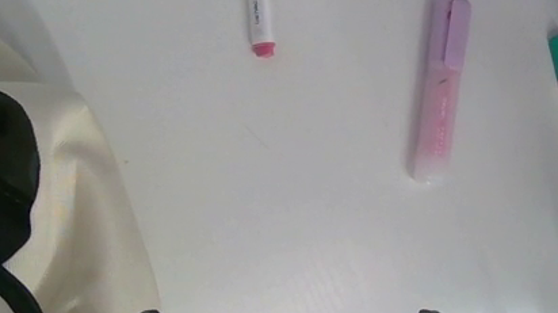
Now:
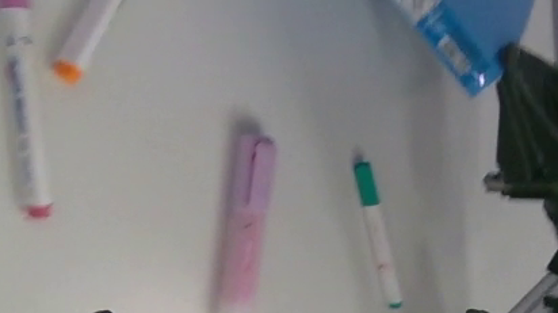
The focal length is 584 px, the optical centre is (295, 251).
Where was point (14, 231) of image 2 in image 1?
[246, 65]
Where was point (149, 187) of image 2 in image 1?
[355, 38]
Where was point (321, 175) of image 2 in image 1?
[516, 43]
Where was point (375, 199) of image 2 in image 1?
out of view
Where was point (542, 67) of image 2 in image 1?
moved
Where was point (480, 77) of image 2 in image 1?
moved
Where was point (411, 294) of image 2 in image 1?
out of view
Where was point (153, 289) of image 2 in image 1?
[357, 134]
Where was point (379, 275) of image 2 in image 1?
out of view
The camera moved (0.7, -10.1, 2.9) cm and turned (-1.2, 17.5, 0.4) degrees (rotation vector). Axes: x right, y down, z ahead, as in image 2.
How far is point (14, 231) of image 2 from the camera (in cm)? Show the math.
Match in image 1: (246, 65)
Lens distortion: small
Without the rotation = (246, 65) rotated by (1.2, -17.5, -0.4) degrees = (53, 37)
Disparity in y = 37 - 231 = -194 px
Pixels from centre = 37 - 251 = -214 px
Depth = (focal length × move down - pixels from centre × move ahead) / disparity = (584 × (-10.1) - (-214) × 2.9) / (-194) = (-5898.4 - (-620.6)) / (-194) = -5277.8 / (-194) = 27.2 cm
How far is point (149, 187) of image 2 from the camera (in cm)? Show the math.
Match in image 1: (355, 38)
Lens distortion: small
Without the rotation = (355, 38) rotated by (1.2, -17.5, -0.4) degrees = (173, 21)
Disparity in y = 21 - 187 = -166 px
Pixels from centre = 21 - 251 = -230 px
Depth = (focal length × move down - pixels from centre × move ahead) / disparity = (584 × (-10.1) - (-230) × 2.9) / (-166) = (-5898.4 - (-667)) / (-166) = -5231.4 / (-166) = 31.5 cm
